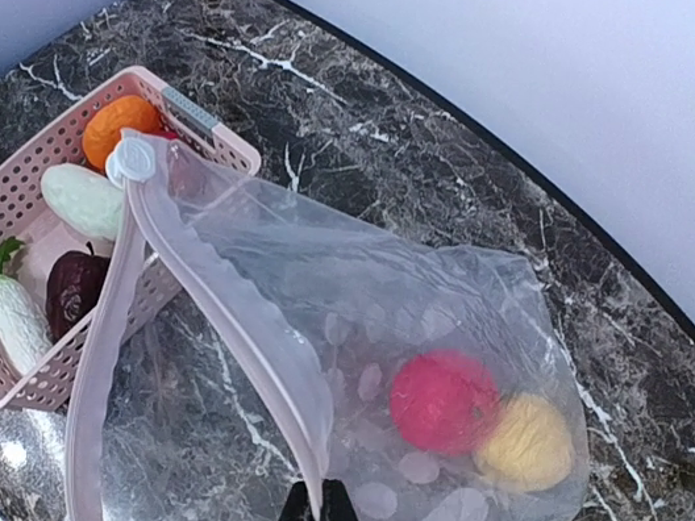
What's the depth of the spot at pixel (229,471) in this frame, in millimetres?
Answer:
318 mm
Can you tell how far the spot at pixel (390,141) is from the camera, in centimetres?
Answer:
46 cm
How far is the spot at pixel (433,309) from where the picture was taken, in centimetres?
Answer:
38 cm
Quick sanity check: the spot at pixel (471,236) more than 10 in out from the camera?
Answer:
yes
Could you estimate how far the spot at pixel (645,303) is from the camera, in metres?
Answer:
0.40 m
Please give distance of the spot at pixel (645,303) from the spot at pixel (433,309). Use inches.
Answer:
9 in
